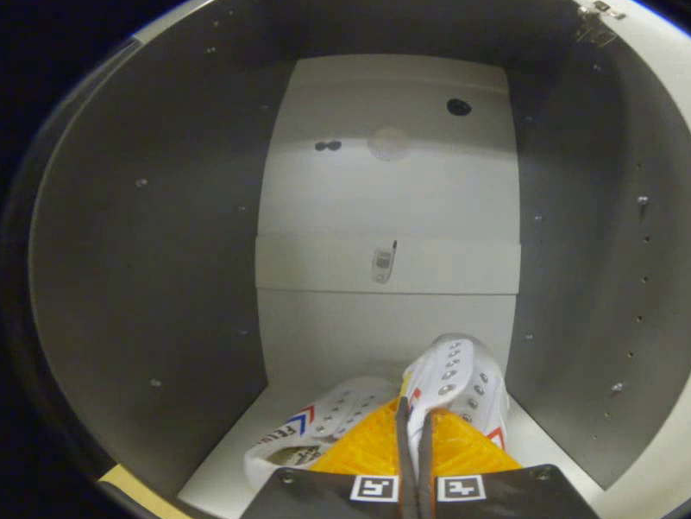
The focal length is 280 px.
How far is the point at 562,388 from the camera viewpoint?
0.186 meters

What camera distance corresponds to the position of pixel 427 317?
13.03 inches

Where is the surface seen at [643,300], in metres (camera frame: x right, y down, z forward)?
(0.192, 0.026, 0.106)

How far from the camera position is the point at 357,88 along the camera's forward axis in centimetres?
35.3

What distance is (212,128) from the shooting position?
229 millimetres

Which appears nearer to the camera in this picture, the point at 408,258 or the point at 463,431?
the point at 463,431

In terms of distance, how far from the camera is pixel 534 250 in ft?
0.919

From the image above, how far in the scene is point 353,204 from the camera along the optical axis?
13.56 inches

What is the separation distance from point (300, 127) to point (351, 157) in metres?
0.097

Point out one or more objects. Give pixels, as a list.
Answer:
- cabinet floor (225, 473)
- open shoe cabinet (143, 223)

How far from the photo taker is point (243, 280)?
1.068 ft

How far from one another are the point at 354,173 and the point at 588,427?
1.341ft

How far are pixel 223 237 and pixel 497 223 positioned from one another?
326mm

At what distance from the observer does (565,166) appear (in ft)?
0.678

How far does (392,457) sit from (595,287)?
0.712 ft

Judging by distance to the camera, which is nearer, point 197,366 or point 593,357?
point 593,357

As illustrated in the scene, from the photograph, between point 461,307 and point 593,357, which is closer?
point 593,357

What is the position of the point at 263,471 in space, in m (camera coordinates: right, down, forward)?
(-0.069, 0.154, 0.132)
